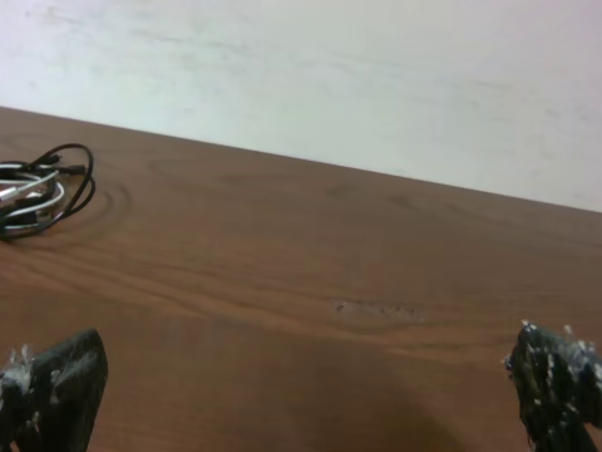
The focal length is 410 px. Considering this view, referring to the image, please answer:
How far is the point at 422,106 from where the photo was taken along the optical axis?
54.5 centimetres

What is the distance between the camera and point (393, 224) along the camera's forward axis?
0.485 m

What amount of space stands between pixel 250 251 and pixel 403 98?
0.999 ft

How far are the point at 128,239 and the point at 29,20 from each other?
1.248 feet

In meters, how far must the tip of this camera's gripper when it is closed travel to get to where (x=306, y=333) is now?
0.233

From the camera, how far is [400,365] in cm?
30.8

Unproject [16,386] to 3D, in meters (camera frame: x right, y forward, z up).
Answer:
(-0.048, 0.068, -0.027)

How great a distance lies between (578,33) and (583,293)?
0.317 m

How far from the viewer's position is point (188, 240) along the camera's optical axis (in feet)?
1.312

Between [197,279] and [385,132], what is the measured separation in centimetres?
34.5

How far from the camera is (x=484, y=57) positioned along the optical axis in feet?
1.676

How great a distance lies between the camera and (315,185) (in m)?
0.537

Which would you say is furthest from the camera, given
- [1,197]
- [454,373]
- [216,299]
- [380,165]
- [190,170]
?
[380,165]

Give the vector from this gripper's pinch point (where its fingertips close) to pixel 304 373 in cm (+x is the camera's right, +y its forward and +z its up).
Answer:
(0.3, 19.5, -7.1)

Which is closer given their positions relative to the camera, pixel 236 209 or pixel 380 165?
pixel 236 209

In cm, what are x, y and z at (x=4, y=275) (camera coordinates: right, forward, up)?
(-24.2, 32.8, -4.0)

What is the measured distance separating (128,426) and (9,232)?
0.236 metres

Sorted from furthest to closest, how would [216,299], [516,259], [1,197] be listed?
1. [516,259]
2. [1,197]
3. [216,299]

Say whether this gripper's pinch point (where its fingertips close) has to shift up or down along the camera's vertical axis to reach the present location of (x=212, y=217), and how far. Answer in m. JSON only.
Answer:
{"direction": "up", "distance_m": 0.043}

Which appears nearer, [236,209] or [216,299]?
[216,299]

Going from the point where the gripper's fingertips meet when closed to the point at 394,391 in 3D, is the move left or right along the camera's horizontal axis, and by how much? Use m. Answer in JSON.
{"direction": "right", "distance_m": 0.067}

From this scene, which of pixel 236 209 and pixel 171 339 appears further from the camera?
pixel 236 209

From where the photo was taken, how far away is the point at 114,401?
25.3 centimetres

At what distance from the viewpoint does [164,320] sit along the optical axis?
31.2cm

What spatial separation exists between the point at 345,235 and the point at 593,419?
379 mm

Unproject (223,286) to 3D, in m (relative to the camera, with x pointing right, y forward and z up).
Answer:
(-0.067, 0.354, -0.053)

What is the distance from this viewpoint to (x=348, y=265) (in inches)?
15.87
